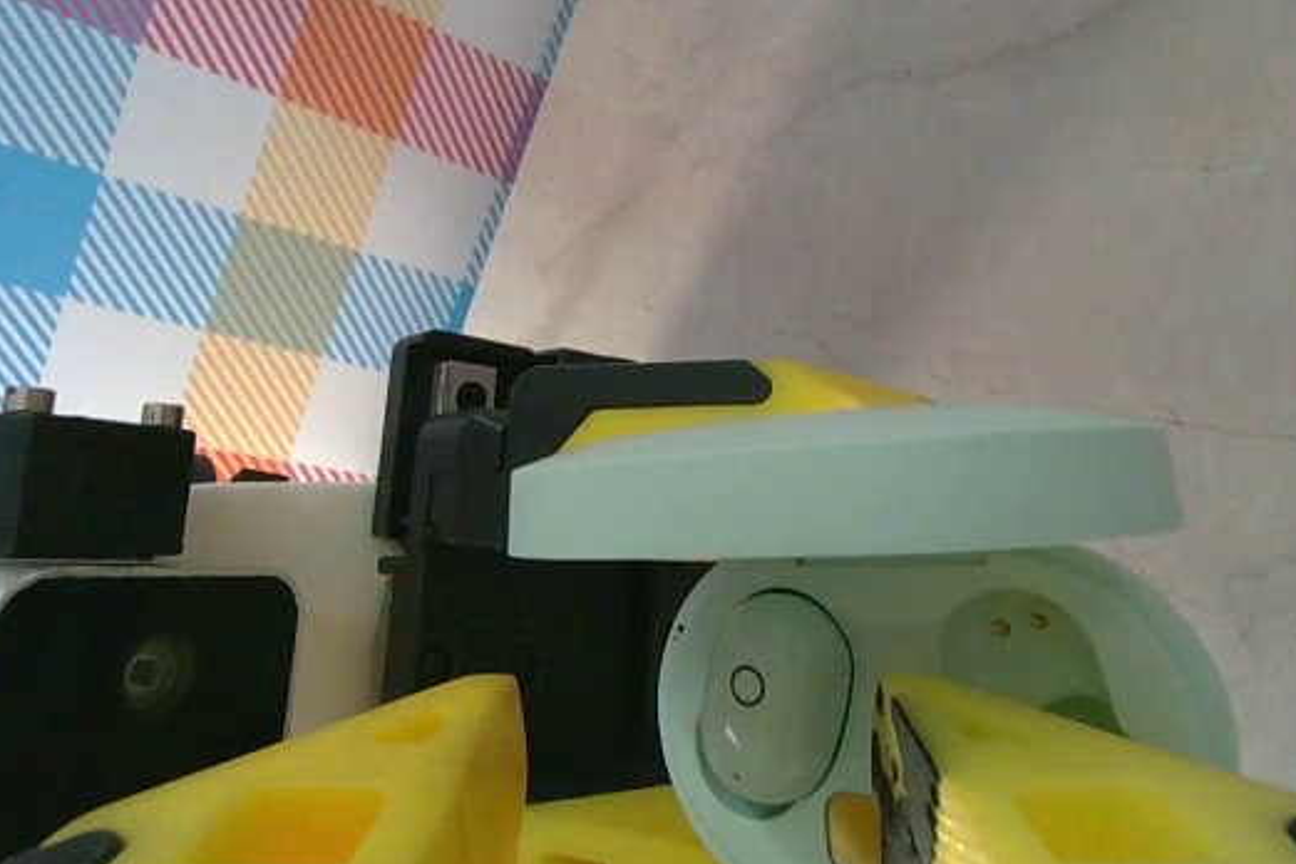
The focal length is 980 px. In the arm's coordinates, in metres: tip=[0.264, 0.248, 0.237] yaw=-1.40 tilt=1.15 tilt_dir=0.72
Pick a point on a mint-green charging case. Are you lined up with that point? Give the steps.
Mint-green charging case: at (904, 619)
Spot straight below the gripper: (791, 731)
Gap right in the picture ≈ 0.013 m
Gap up in the picture ≈ 0.010 m
Picture right, in the arm's axes = (cos(yaw), sin(yaw)) = (cos(-1.40), sin(-1.40)) = (0.170, -0.985)
Picture up, in the arm's axes = (-sin(yaw), cos(yaw)) = (0.985, 0.170)
Move = gap right · picture right + gap up · picture up = 0.013 · (0.170, -0.985) + 0.010 · (0.985, 0.170) = (0.012, -0.011) m
Target = tip + move = (0.264, 0.248) + (0.012, -0.011) = (0.276, 0.237) m
Length of the move = √(0.012² + (-0.011)²) = 0.016 m
Lined up (within 0.02 m)? 0.016 < 0.02, so yes
